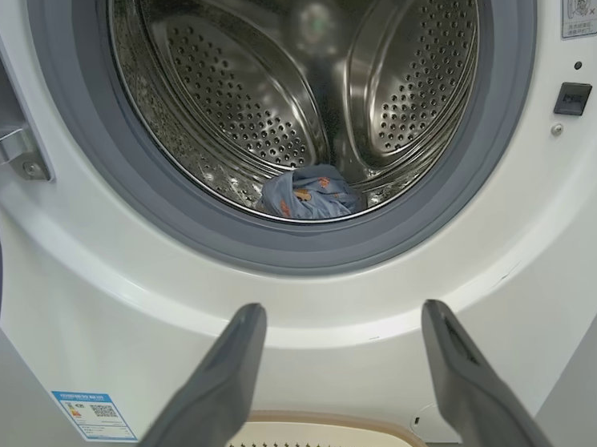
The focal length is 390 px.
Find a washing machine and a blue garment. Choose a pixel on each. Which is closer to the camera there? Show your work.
Washing machine: at (86, 100), depth ≈ 25.0 cm
Blue garment: at (308, 195), depth ≈ 44.2 cm
Depths: 25.0 < 44.2
Answer: washing machine
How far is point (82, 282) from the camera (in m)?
0.314
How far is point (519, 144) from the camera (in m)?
0.284
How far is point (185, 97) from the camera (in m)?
0.583
